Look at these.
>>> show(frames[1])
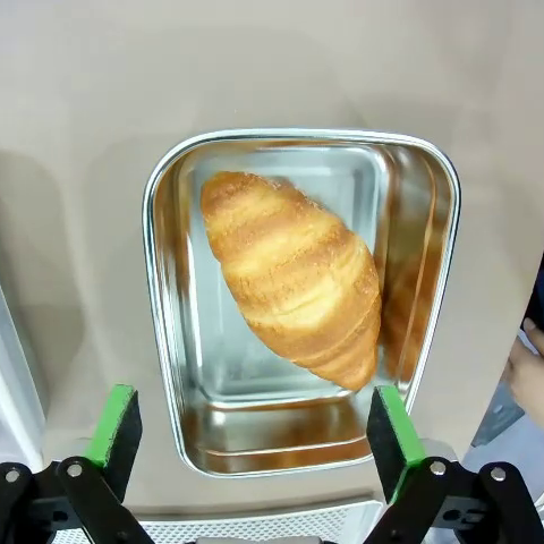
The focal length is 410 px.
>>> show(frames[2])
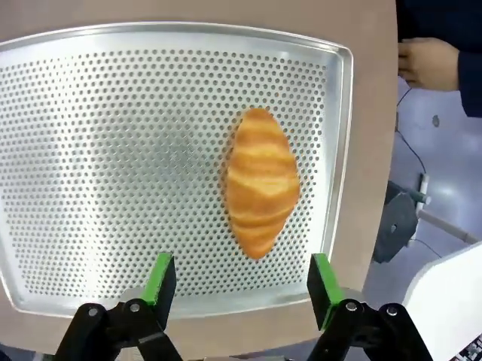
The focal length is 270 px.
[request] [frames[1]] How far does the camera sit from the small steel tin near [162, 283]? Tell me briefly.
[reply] The small steel tin near [162, 283] appears at a camera distance of 16.6 centimetres.
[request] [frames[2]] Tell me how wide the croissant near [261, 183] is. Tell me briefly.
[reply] The true width of the croissant near [261, 183] is 6.8 centimetres.
